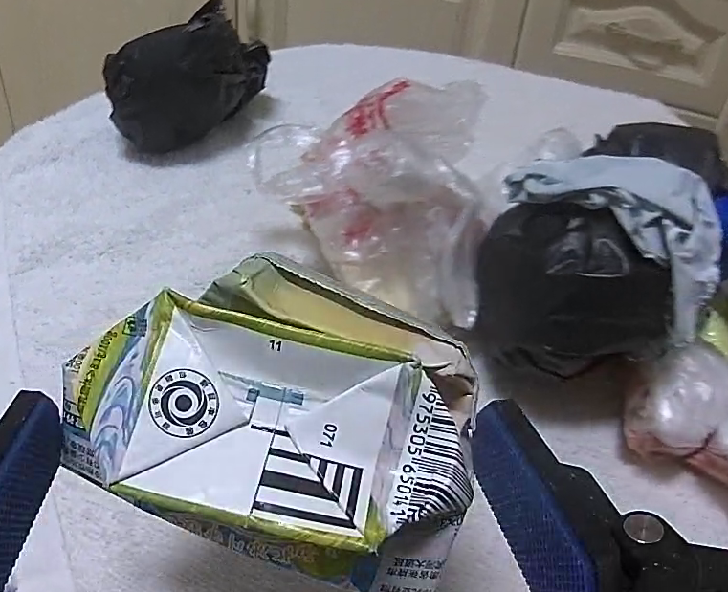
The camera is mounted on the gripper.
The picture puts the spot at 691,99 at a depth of 83.6 cm.
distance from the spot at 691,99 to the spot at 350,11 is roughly 56.6 cm
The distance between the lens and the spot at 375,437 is 11.2 cm.
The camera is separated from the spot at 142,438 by 10.4 cm.
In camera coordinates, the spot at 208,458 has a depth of 10.4 cm.
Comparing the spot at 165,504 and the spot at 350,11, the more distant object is the spot at 350,11.
